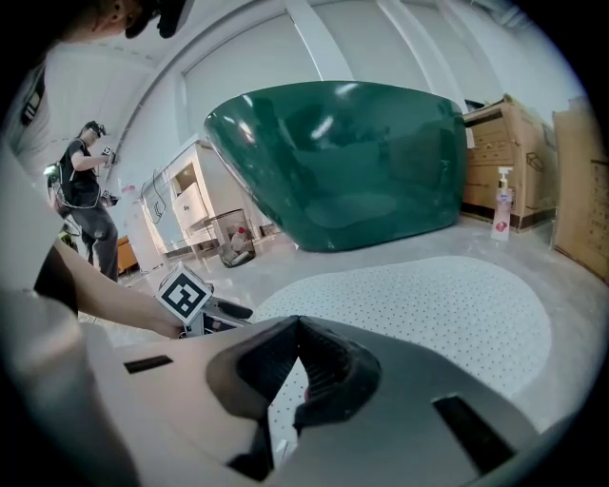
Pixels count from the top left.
| line length the surface at (369, 240) to the surface at (422, 203) (inches) | 9.6 |
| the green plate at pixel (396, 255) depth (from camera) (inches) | not in the image |
| less depth (the surface at (380, 222) vs the surface at (240, 256)) | surface at (380, 222) |
| mat (x, y) | (419, 305) |
